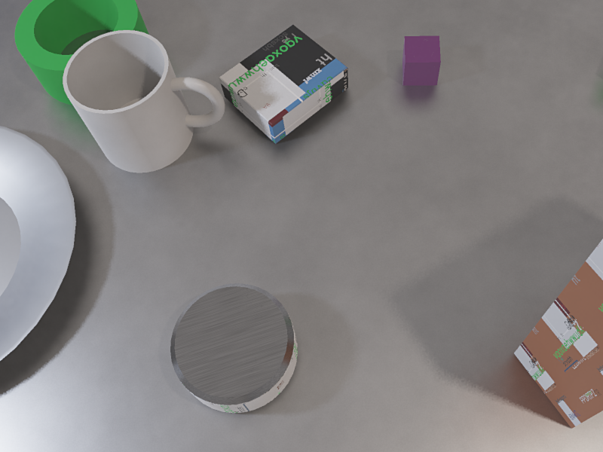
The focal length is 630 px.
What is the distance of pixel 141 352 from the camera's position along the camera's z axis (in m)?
0.463

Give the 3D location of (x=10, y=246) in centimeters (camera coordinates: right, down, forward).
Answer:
(-23.4, 1.7, 50.9)

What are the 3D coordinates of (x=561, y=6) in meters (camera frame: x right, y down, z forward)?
(0.240, -0.203, 0.582)

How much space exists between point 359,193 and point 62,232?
23.6 centimetres

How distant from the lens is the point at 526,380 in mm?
431

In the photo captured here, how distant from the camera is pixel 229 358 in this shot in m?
0.420

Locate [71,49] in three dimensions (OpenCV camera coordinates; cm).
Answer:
(-22.1, -17.0, 60.8)

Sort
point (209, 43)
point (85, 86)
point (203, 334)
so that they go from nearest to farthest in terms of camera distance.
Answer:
point (203, 334) → point (85, 86) → point (209, 43)

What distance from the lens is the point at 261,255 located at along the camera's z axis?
0.491 metres

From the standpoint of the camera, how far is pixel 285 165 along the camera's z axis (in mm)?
527

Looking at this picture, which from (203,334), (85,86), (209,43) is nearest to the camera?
(203,334)

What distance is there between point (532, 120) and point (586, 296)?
0.251 meters

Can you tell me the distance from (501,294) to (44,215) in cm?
36.2

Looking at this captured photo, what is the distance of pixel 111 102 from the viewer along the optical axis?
1.817ft

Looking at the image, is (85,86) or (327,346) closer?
(327,346)

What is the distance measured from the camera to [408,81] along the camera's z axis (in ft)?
1.806

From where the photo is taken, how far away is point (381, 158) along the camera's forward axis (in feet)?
1.715

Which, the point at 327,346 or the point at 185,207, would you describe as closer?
the point at 327,346

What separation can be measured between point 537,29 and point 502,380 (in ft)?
1.066

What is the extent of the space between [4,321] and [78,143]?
0.169 meters

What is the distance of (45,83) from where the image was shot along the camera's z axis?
0.561m

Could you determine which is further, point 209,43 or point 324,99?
point 209,43

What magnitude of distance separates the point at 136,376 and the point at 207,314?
0.075 meters
